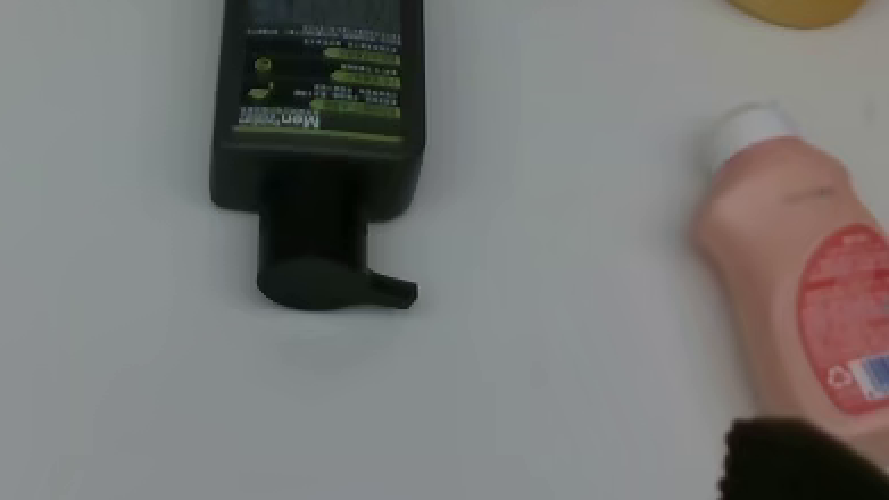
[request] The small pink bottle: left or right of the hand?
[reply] right
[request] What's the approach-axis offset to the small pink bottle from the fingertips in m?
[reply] 0.222
